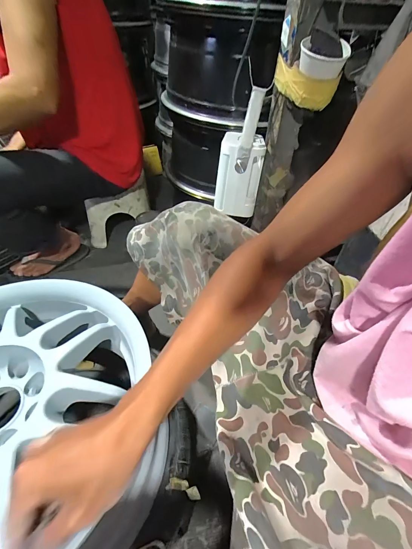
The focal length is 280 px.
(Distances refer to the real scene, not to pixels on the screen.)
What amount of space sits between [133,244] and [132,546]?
45.1 centimetres

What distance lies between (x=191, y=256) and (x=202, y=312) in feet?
0.510

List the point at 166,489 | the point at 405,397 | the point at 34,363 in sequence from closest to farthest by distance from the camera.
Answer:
the point at 405,397
the point at 34,363
the point at 166,489

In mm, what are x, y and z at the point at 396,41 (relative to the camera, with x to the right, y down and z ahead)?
(343, -420, 507)

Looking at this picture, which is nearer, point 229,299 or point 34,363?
point 229,299

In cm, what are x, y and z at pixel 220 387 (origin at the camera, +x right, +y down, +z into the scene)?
(2.1, 16.8, 41.6)

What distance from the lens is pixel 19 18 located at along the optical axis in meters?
0.623

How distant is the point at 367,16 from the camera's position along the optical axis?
48.5 centimetres

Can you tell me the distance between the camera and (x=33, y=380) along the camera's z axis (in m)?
0.399

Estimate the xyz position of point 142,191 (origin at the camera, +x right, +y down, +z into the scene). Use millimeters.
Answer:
(-229, -300, 1016)

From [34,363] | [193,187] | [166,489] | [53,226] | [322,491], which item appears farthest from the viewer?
[193,187]

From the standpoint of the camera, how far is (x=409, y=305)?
20.9 cm

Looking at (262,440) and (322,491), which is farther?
(262,440)

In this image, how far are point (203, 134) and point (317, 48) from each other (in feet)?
1.403

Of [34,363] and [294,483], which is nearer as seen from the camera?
[294,483]

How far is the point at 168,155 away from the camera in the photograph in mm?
1536

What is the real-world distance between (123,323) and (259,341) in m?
0.212

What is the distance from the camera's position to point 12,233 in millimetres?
750

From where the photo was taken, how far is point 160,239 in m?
0.481

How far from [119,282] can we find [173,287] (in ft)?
1.594

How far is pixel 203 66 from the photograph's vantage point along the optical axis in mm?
819

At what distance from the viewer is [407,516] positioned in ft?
0.834

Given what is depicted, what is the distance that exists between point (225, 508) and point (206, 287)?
49.1cm
